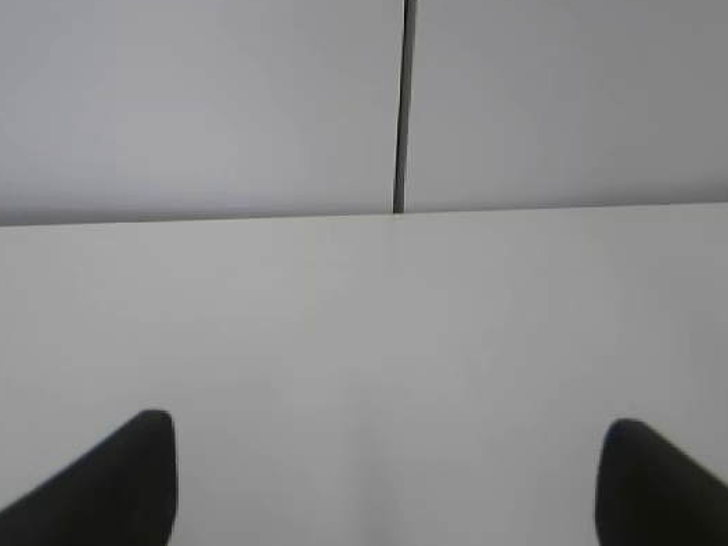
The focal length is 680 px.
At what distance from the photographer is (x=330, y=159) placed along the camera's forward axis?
538mm

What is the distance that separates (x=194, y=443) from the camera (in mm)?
358

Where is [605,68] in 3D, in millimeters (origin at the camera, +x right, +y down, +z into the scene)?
(184, -156, 516)

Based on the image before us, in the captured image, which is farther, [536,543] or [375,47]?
[375,47]

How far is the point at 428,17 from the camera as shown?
48.0cm

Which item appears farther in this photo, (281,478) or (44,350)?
(44,350)

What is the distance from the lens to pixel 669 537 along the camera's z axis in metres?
0.09

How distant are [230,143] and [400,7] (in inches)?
6.36

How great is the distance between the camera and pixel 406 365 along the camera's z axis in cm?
40.8

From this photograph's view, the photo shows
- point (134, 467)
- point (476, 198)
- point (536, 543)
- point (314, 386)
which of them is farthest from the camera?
point (476, 198)

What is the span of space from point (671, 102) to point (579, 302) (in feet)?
0.66

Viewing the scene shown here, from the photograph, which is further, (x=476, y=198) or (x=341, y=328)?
(x=476, y=198)

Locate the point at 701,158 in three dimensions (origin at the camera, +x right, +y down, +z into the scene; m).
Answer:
(0.286, -0.097, 0.573)

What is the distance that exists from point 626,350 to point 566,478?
0.12 metres

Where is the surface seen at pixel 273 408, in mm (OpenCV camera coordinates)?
(-50, 75, 378)

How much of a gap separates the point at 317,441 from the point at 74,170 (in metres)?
0.31

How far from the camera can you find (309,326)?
17.20 inches

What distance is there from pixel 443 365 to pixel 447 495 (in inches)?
3.66

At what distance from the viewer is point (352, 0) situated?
1.532 ft

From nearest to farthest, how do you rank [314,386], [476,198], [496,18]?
1. [314,386]
2. [496,18]
3. [476,198]

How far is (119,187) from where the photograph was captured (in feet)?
1.77

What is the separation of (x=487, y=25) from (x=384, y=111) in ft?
0.32

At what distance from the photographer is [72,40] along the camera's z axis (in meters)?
0.47
